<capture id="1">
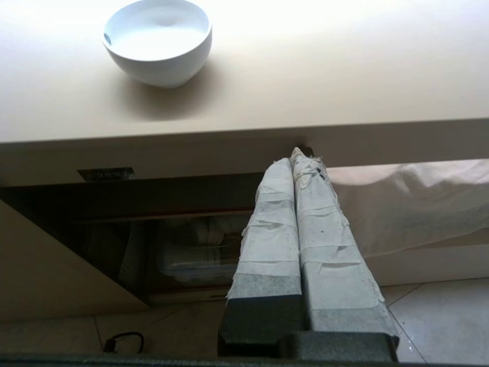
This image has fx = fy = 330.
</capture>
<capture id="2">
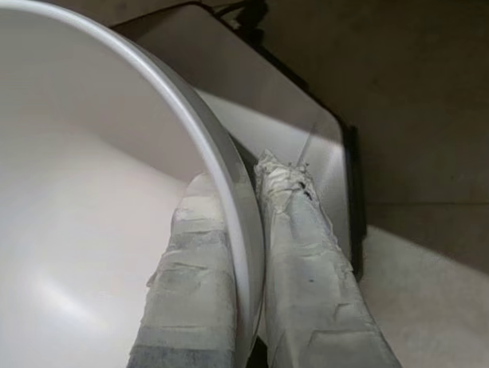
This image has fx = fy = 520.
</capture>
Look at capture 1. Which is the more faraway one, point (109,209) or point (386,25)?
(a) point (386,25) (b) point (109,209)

(b)

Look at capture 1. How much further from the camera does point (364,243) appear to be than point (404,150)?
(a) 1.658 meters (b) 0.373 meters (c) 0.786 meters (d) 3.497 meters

(b)

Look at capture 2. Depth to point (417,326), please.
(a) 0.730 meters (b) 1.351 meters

(a)

